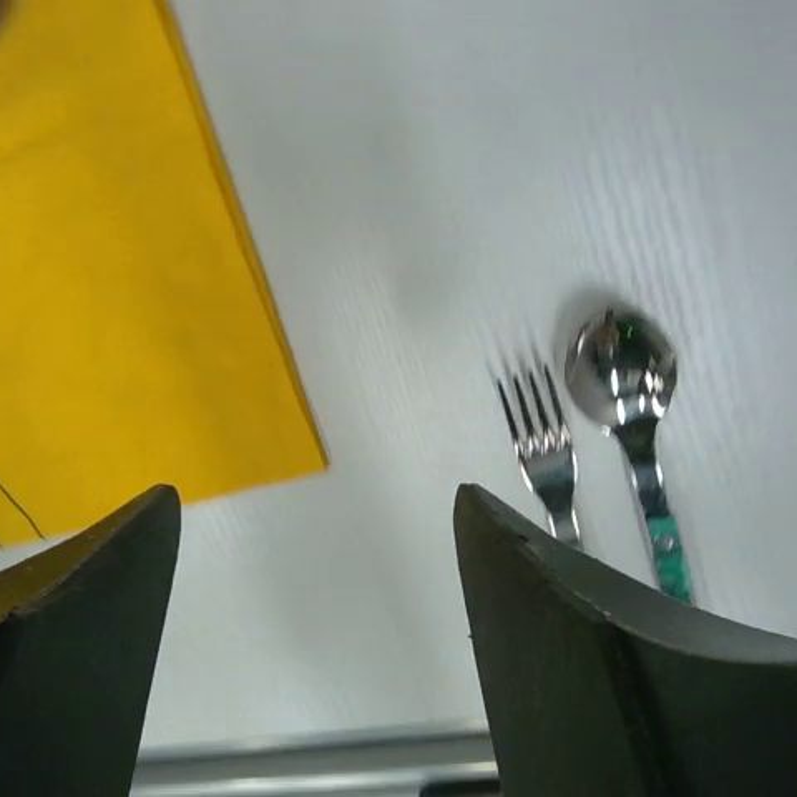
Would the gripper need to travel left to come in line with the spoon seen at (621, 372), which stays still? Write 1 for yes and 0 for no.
0
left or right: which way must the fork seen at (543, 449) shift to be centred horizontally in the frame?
left
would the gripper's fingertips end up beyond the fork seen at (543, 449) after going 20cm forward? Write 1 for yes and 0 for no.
1
